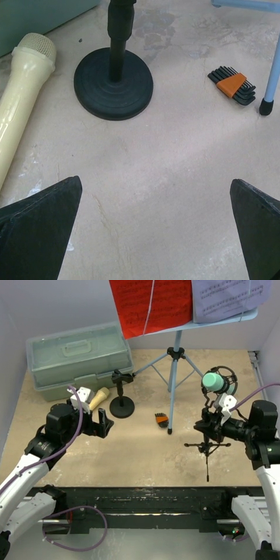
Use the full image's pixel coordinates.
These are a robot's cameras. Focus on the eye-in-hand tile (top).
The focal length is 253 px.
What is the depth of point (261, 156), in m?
0.385
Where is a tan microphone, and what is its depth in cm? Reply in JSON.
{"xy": [5, 140], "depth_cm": 27.8}
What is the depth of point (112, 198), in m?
0.316
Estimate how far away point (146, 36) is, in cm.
39.9
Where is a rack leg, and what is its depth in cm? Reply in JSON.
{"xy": [277, 58], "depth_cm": 34.0}
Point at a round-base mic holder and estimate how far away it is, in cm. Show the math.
Location: (113, 83)
Edge pixels: (76, 69), (137, 55)
Span in pixels = √((137 − 76)² + (69 − 55)²) = 63 px
True span ≈ 8.8 cm
Distance from the camera = focal length × true span ÷ span in pixels = 253 × 8.8 ÷ 63 = 35.3 cm
